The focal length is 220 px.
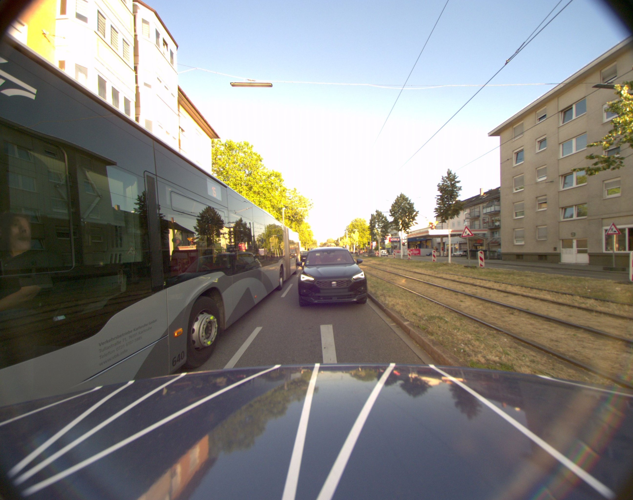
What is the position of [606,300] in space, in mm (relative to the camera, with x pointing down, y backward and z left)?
(1363, -6290, -8160)

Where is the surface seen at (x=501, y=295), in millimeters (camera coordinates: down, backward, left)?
(1432, -7426, -6140)

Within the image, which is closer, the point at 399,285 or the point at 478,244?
the point at 399,285

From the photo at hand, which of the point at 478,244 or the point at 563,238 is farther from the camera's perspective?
the point at 478,244

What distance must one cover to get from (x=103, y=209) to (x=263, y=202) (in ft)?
97.2

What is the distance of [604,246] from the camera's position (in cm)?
1600

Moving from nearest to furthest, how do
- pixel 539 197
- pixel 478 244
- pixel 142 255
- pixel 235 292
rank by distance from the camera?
pixel 142 255 < pixel 235 292 < pixel 539 197 < pixel 478 244

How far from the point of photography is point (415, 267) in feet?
58.9

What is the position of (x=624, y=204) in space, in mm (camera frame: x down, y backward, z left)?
(-3219, -14837, -20480)

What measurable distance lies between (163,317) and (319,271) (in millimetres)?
4359

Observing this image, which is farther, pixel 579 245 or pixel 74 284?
pixel 579 245

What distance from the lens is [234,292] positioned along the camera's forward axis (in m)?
4.16

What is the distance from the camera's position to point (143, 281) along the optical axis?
2098mm

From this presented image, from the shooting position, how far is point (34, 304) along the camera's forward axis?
1240 millimetres

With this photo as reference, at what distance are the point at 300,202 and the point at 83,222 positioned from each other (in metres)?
48.1

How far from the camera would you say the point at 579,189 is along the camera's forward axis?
17.4 meters

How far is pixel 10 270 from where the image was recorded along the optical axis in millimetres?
1435

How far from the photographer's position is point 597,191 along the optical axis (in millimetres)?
16216

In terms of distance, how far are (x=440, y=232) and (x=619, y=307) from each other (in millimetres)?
41528

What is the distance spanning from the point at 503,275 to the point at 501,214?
56.4ft

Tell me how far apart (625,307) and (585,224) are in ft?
57.1

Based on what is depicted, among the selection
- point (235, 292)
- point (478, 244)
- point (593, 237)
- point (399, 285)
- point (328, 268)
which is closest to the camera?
point (235, 292)

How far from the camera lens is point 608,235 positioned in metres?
13.7
